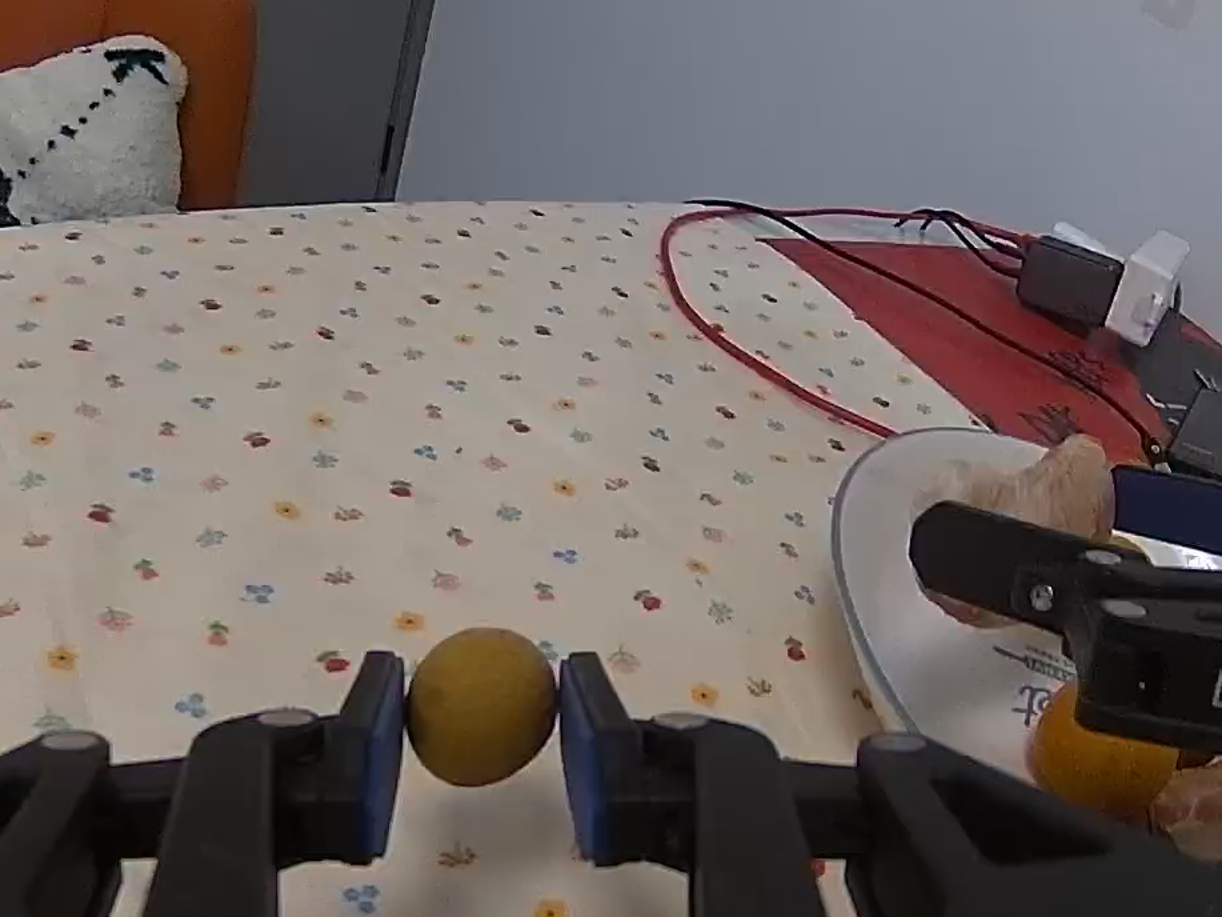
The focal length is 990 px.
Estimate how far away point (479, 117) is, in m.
1.698
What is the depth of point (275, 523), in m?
0.267
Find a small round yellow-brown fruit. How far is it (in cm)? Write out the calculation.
Position in the image: (481, 705)
Edges: (481, 628), (481, 787)
Size in pixels = 787 - 628 = 159 px
True size: about 2.5 cm
Depth = focal length * true size / size in pixels = 990 * 2.5 / 159 = 15.6 cm
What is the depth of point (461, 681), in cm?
14.6
